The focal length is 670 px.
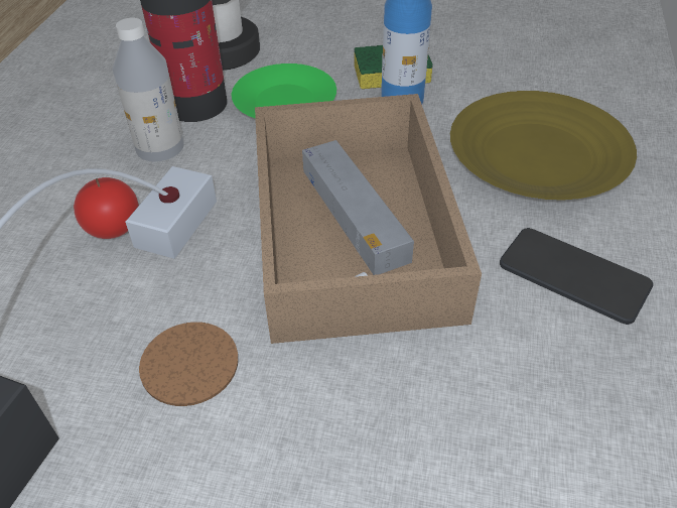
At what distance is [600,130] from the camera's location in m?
0.87

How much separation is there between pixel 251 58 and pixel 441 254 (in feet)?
1.60

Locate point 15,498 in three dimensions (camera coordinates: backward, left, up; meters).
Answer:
(-0.549, 0.268, -0.203)

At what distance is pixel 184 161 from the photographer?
86.2 cm

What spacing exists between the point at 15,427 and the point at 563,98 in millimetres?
757

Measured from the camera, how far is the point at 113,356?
0.65 metres

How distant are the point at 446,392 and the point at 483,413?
0.04m

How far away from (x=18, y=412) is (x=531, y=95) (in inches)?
28.66

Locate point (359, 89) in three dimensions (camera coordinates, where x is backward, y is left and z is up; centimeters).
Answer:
(-97.2, -3.0, 23.8)

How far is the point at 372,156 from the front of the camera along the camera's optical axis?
858 mm

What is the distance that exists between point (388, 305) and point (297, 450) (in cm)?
15.7

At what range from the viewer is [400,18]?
2.744ft

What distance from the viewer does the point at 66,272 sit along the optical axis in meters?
0.73

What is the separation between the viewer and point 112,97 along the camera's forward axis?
3.184 ft

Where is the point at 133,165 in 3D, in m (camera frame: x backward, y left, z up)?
(-0.858, 0.264, 0.114)

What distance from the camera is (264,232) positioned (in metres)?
0.66

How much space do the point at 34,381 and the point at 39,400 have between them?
0.078 ft

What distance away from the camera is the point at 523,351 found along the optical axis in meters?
0.65
